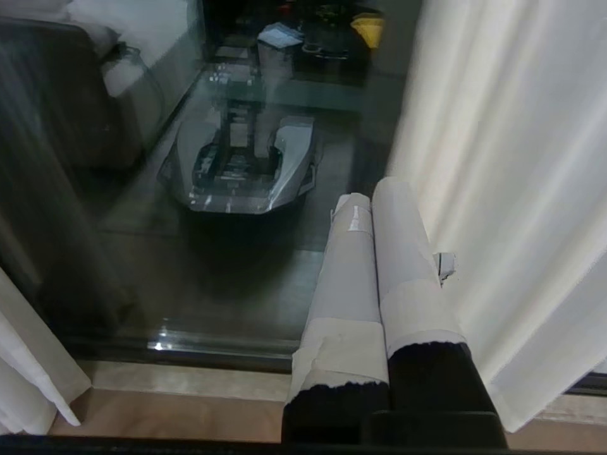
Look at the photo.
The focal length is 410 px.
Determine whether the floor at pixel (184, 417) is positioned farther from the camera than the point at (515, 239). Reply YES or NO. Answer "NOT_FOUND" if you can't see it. YES
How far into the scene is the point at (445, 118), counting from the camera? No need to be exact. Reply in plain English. That's 19 in.
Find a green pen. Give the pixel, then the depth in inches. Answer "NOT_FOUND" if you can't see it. NOT_FOUND
